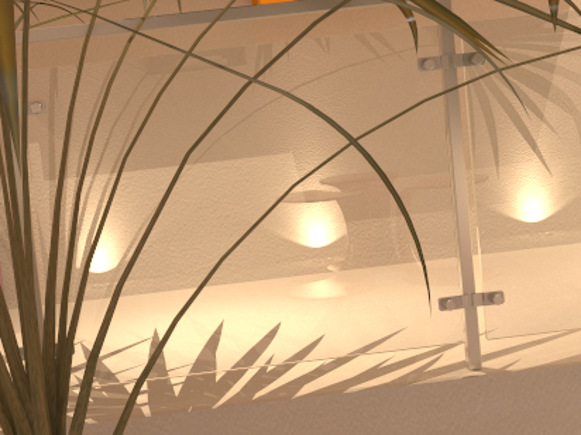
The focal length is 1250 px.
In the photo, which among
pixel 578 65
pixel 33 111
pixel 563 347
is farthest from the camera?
pixel 563 347

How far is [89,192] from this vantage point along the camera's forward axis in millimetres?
2787

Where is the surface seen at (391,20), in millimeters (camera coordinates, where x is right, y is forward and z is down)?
(339, 4298, -671)

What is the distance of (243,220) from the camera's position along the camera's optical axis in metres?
2.85

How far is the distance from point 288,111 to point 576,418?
98cm

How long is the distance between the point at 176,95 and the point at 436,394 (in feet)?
2.99

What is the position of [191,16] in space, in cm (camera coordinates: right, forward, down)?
(-22, 280, -45)

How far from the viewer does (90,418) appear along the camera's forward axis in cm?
286

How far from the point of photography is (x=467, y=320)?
9.81ft

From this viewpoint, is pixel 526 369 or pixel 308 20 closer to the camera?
pixel 526 369

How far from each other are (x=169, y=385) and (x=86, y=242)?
49cm

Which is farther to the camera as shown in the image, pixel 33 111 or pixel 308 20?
pixel 308 20

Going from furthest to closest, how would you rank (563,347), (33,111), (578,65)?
(563,347)
(578,65)
(33,111)

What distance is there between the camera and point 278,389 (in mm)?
2978

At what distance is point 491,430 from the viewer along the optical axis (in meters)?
2.97

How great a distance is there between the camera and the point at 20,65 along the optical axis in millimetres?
4113

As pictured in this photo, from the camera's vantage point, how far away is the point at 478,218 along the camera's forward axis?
2.94 m

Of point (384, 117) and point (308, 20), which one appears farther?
point (308, 20)

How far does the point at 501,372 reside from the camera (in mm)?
2973

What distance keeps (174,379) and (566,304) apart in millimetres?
959

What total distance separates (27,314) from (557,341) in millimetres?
1672

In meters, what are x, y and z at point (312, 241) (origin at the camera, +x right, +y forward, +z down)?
(0.05, 2.88, 0.05)

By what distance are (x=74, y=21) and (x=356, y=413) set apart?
1853 millimetres
